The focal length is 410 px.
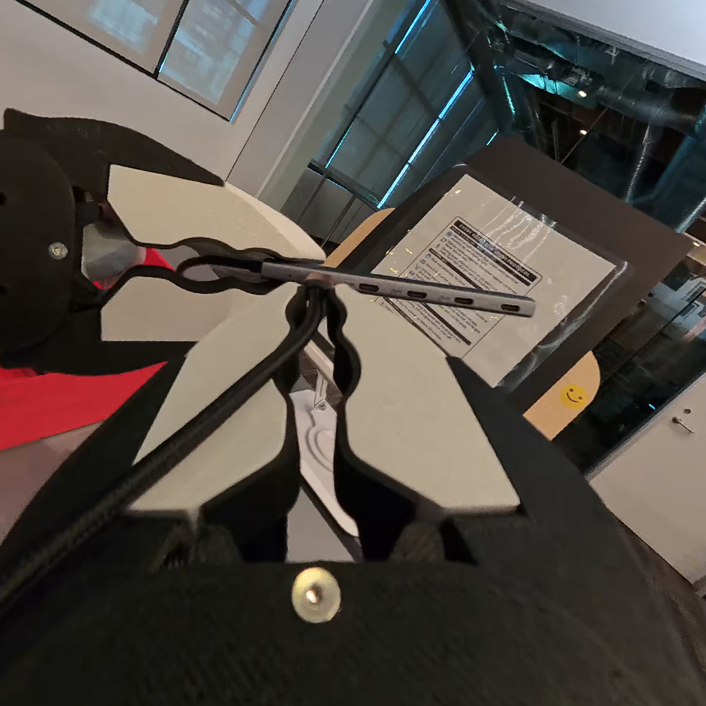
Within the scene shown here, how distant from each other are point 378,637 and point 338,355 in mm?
61

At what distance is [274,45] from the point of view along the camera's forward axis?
2.879m

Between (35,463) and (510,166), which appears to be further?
(510,166)

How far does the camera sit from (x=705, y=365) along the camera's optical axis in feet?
11.336

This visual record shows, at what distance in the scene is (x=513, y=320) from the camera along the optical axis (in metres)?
0.478

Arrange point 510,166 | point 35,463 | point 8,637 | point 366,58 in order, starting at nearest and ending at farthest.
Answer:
point 8,637, point 35,463, point 510,166, point 366,58

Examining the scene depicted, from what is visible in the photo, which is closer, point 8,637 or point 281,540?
point 8,637

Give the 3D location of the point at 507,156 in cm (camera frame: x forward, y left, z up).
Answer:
(57.9, -21.9, 28.8)

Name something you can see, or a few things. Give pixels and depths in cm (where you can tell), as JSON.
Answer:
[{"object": "black usb-c cable", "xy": [256, 382]}, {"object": "framed printed sheet", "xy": [536, 245], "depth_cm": 48.3}, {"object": "yellow smiley sticker", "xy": [573, 396], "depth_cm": 45.5}, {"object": "slim grey usb-c hub", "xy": [441, 292], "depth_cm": 13.3}]

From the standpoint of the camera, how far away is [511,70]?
4039mm

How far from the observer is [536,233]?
485 mm

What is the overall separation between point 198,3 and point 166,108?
0.698m

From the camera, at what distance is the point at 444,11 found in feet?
12.965

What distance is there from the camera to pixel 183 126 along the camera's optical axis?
284.5 centimetres

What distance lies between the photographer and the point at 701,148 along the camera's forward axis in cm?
365.1

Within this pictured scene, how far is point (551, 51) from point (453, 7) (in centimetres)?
121.1

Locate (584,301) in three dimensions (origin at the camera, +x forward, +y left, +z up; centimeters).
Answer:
(45.9, -24.6, 6.0)

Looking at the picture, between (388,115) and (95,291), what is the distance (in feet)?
17.034
